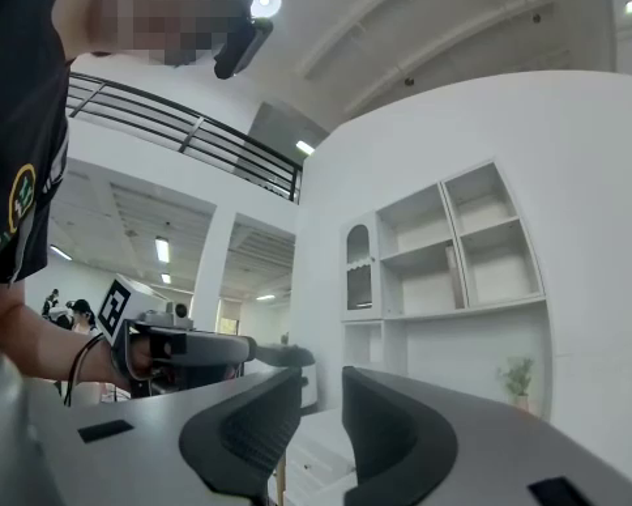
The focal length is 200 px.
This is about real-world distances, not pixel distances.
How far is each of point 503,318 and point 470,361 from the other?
26.8cm

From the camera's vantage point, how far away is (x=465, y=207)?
3.243ft

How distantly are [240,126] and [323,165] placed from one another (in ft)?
5.061

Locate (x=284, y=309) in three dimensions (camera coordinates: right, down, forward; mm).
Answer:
(-817, 1409, 4826)

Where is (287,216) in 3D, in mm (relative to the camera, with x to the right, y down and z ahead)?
(-344, -448, 2402)

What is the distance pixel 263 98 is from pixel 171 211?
2.738 metres

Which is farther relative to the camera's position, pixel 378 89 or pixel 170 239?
pixel 378 89

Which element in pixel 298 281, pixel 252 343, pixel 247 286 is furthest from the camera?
pixel 247 286

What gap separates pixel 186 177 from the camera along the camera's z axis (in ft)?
5.627

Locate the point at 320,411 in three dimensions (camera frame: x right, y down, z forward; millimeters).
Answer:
(22, 1267, 1309)

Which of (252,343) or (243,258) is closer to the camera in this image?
(252,343)

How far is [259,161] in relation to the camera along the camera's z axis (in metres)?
2.724

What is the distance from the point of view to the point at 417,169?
135.1cm

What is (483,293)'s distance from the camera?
0.792m

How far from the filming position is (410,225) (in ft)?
4.122

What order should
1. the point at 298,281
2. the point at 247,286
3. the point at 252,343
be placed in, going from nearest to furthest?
the point at 252,343
the point at 298,281
the point at 247,286

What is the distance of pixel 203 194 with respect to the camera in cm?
180.4

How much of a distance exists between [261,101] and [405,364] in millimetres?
4460

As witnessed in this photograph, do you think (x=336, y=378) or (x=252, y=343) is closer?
(x=252, y=343)

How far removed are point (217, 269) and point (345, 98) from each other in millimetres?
5116

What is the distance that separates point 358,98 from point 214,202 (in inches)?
183.00

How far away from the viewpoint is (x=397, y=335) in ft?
3.185

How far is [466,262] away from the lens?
0.742 meters
